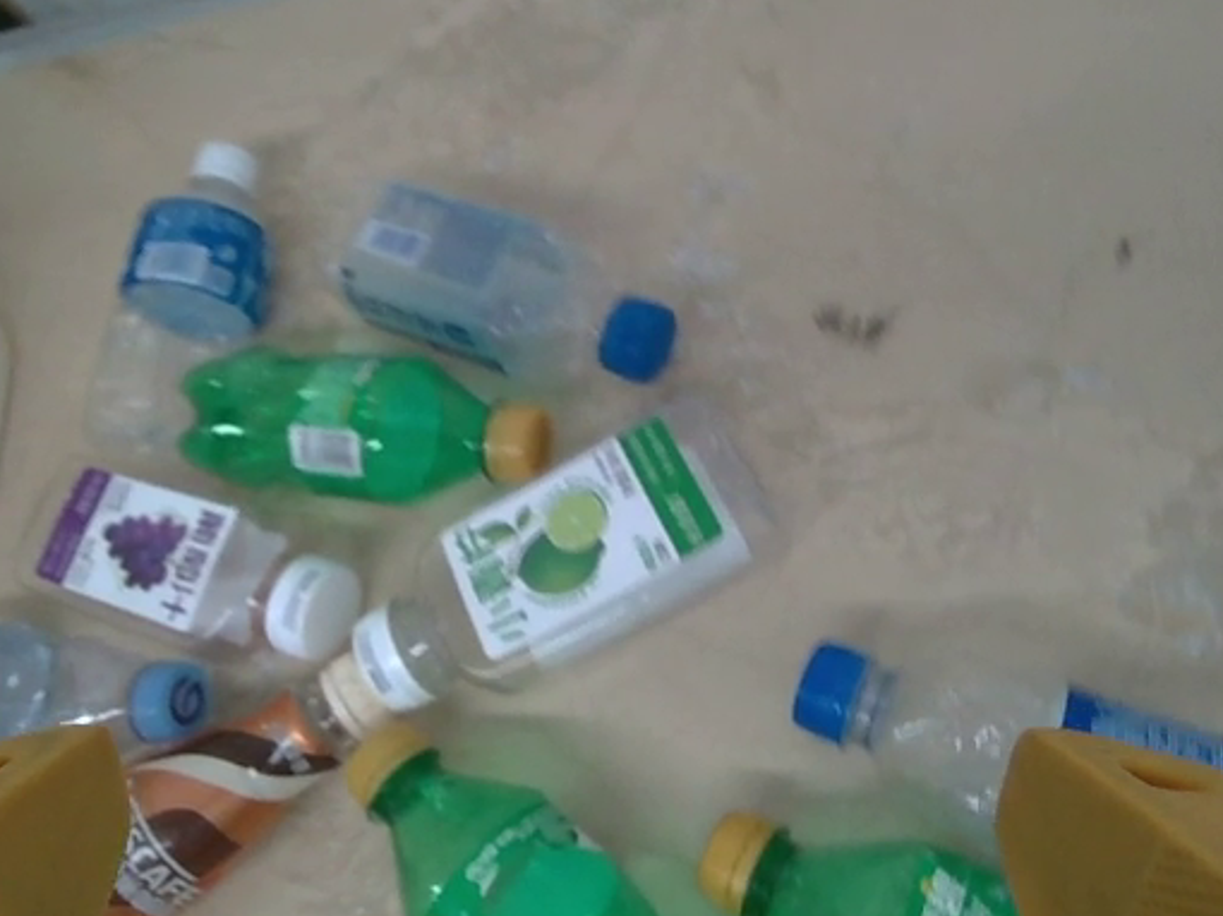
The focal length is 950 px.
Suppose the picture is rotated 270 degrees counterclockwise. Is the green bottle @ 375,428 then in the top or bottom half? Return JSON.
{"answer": "top"}
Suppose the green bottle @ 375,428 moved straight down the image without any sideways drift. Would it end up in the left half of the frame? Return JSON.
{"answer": "yes"}
